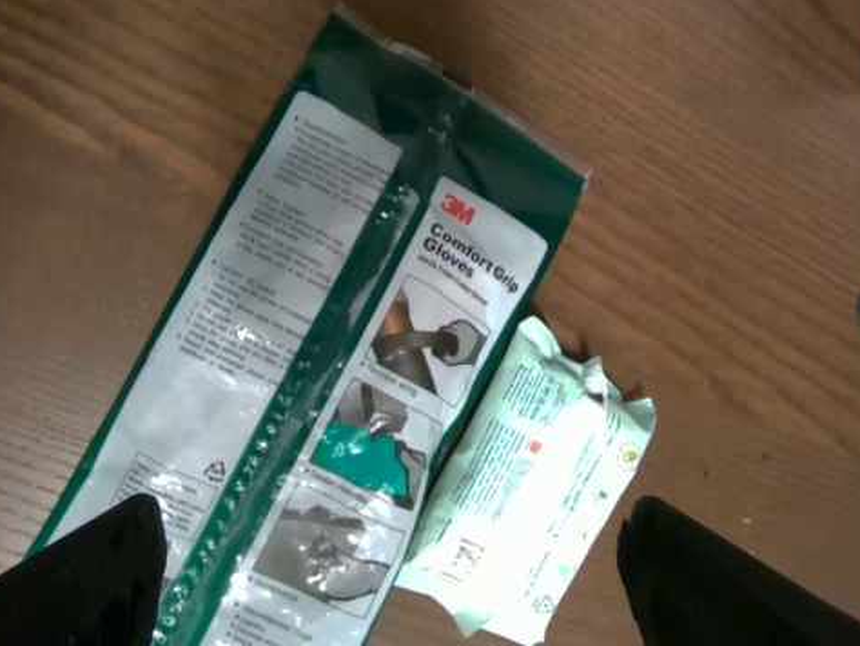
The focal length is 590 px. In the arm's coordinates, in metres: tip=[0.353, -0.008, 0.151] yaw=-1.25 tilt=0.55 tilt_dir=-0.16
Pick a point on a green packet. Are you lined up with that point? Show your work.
Green packet: pixel (314, 371)
Spot straight below the gripper: (286, 411)
Error right in the image ≈ 0.011 m
Error up in the image ≈ 0.016 m
Image right, in the arm's axes = (cos(yaw), sin(yaw)) = (cos(-1.25), sin(-1.25)) = (0.315, -0.949)
Image up, in the arm's axes = (-sin(yaw), cos(yaw)) = (0.949, 0.315)
Move = error right · image right + error up · image up = 0.011 · (0.315, -0.949) + 0.016 · (0.949, 0.315) = (0.019, -0.005) m
New position = tip + move = (0.353, -0.008) + (0.019, -0.005) = (0.372, -0.013) m
Length of the move = √(0.019² + (-0.005)²) = 0.01965 m
Lined up (within 0.02 m)? 0.01965 < 0.02, so yes
